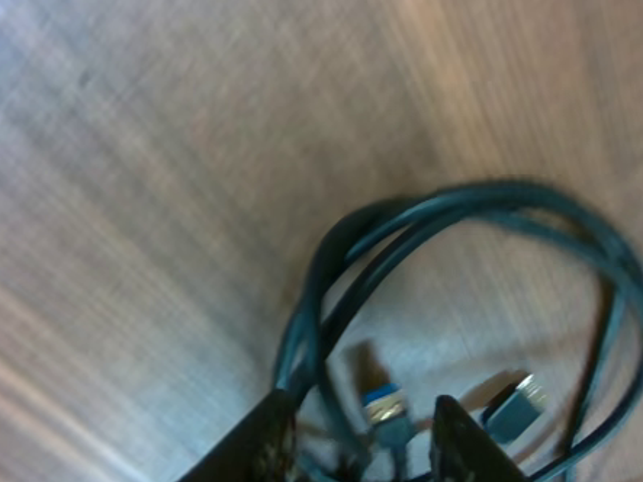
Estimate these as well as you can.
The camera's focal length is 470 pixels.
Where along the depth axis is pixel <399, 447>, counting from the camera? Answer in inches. 6.9 in
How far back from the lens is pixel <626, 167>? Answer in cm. 14.9 cm
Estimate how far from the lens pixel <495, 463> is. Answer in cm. 6.2 cm
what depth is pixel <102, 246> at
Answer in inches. 5.0 in
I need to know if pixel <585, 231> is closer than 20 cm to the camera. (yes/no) Yes
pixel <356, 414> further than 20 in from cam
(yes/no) No
